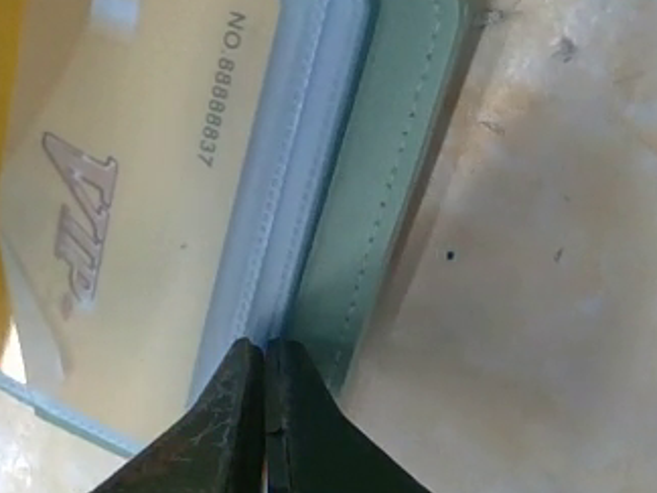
[INFO] Euclidean distance the surface at <199, 236> to the surface at <100, 234> (metres): 0.020
[INFO] larger camera distance the surface at <19, 392> or the surface at <199, 236>: surface at <19, 392>
[INFO] sensor-to-surface at <100, 234> distance (metres): 0.153
